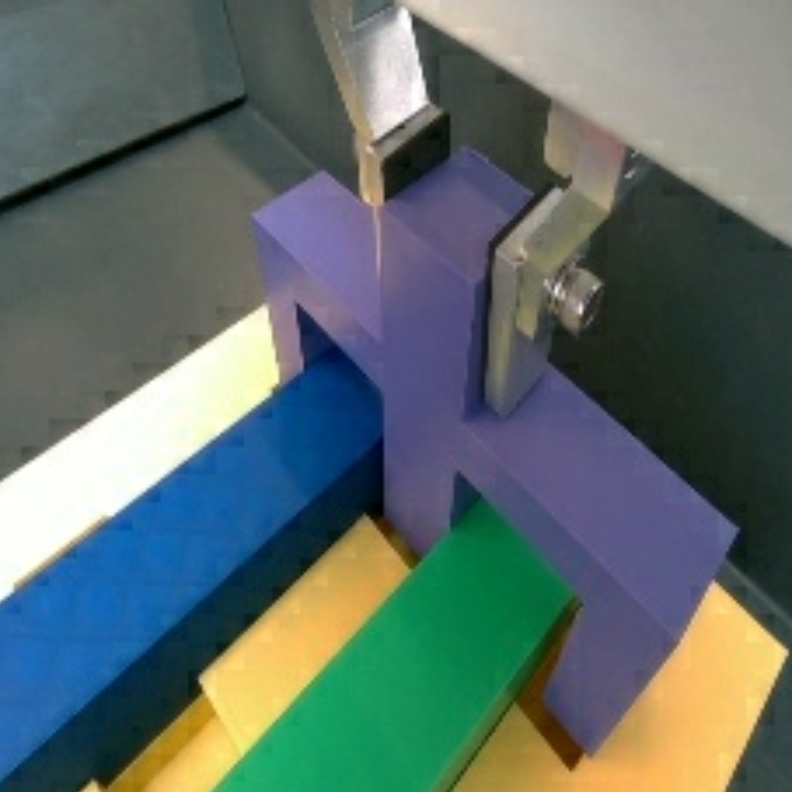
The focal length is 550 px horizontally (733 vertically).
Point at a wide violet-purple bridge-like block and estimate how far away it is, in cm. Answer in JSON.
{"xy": [399, 287], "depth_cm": 13.6}
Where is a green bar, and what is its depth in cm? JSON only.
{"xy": [340, 790], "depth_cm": 13.2}
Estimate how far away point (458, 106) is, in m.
0.301
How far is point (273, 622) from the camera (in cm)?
17.9
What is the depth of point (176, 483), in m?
0.171
